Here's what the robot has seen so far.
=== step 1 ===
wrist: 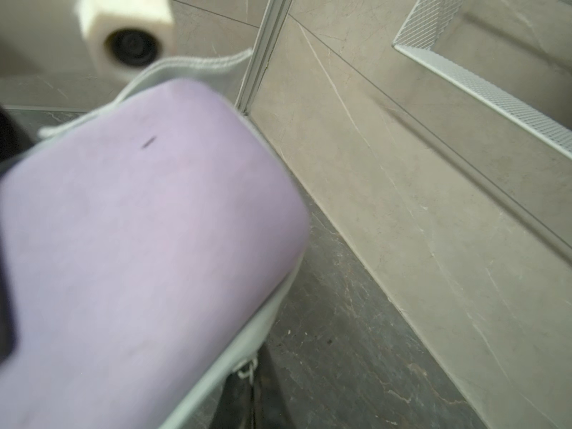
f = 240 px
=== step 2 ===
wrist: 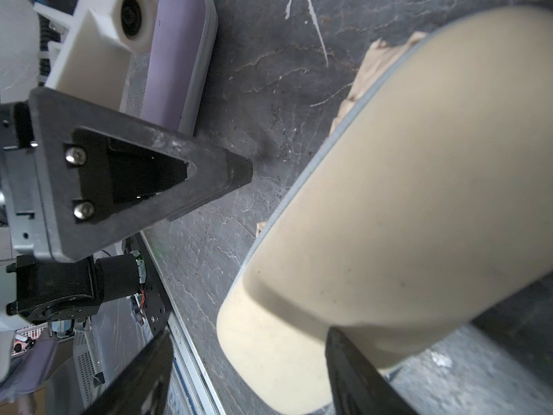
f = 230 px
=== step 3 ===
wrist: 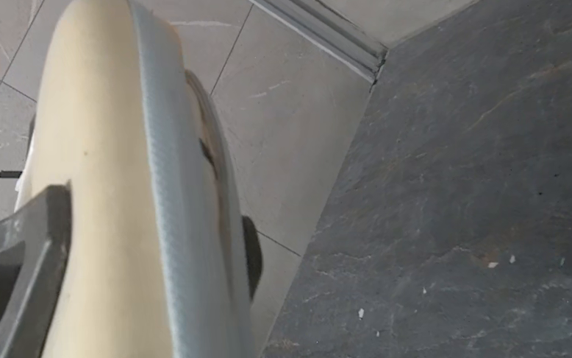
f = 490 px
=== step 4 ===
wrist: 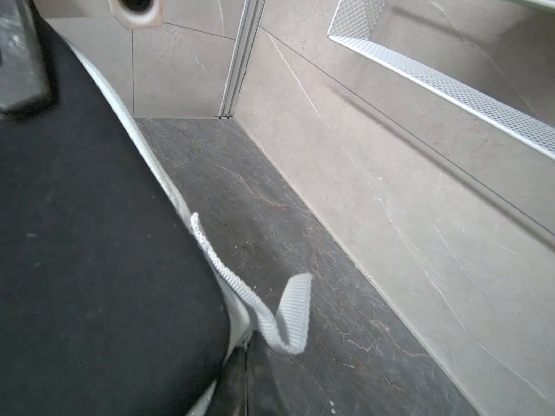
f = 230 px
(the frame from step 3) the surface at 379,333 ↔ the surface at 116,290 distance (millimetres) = 408
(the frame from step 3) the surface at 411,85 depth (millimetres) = 614
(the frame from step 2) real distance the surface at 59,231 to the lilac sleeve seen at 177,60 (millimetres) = 179
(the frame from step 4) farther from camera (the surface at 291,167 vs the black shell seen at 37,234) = surface at 291,167
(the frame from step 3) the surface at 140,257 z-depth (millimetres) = 78
